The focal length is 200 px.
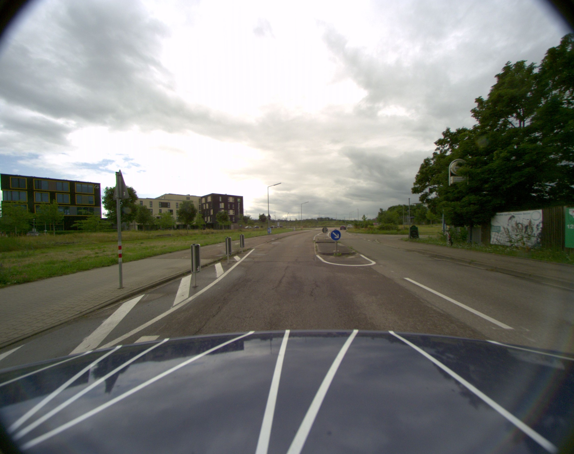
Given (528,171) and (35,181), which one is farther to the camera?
(35,181)

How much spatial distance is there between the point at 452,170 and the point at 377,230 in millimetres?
29552

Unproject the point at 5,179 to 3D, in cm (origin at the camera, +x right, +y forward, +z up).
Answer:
(-7117, 5071, 1256)

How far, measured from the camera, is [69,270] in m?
7.49

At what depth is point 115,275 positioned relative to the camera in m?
7.02

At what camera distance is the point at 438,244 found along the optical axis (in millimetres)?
13888

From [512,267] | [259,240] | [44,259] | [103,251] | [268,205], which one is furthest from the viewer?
[268,205]

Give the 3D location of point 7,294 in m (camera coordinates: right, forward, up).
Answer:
(-7.21, 5.18, -1.68)

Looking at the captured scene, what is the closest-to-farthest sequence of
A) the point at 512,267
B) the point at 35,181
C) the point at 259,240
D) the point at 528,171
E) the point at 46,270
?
the point at 512,267 → the point at 46,270 → the point at 528,171 → the point at 259,240 → the point at 35,181

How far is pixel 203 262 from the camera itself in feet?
31.0

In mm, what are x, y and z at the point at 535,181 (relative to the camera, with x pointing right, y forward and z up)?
(11613, 9474, 2251)

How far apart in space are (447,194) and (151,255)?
18.6m

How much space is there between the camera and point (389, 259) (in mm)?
9799

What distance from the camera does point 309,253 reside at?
12.7m

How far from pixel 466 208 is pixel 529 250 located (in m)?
3.68

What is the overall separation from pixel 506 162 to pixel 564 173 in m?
2.01

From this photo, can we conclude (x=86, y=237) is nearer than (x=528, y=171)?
No

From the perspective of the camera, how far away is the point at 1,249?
48.8ft

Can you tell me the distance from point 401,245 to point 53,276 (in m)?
19.0

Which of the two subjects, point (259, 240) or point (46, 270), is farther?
point (259, 240)

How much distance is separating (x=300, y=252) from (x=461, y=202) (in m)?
10.7

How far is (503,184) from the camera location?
392 inches

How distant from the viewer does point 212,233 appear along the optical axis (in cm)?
4208
